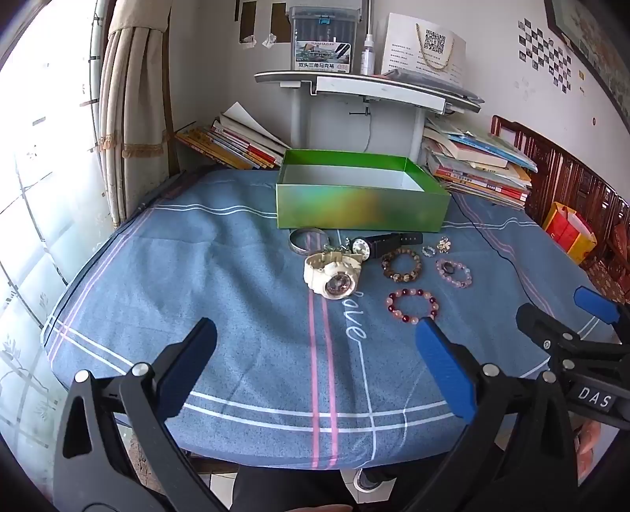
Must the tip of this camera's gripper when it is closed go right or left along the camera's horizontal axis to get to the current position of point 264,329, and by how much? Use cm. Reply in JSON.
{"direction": "left", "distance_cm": 4.8}

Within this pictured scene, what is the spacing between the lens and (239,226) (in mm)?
364

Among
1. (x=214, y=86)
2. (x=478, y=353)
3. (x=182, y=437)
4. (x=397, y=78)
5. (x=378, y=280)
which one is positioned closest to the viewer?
(x=182, y=437)

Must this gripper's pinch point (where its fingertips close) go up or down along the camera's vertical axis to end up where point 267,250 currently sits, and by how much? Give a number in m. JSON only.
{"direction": "up", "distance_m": 0.034}

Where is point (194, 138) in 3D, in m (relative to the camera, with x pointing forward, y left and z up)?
(0.508, 0.302, 0.281)

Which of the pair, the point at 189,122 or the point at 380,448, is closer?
the point at 380,448

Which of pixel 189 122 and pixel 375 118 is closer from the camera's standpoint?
pixel 189 122

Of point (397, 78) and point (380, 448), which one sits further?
point (397, 78)

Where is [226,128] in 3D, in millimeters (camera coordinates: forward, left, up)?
(476, 201, 277)

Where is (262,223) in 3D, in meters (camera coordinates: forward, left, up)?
(0.372, 0.081, 0.041)

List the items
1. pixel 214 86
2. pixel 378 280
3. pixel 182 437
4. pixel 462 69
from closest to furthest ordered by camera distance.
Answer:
pixel 182 437, pixel 378 280, pixel 462 69, pixel 214 86

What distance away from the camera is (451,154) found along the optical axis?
466 mm

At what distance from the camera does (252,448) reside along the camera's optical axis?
132 millimetres

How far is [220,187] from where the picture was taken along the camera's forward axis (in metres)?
0.478

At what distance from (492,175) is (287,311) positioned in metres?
0.578

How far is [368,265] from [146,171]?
1.501ft

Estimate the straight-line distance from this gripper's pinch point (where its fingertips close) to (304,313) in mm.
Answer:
116

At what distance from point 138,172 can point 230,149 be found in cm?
23.8

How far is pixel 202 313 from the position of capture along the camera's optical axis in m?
0.230

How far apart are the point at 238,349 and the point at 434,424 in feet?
0.616

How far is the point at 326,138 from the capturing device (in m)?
0.668

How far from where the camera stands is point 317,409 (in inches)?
6.43

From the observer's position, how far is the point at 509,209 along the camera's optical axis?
480 mm

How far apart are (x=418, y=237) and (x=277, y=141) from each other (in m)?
0.403

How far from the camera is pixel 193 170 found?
0.557m

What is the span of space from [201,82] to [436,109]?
0.629 meters

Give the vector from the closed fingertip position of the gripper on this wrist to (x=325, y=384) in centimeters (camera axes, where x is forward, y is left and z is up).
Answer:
(5.0, -0.9, -7.8)
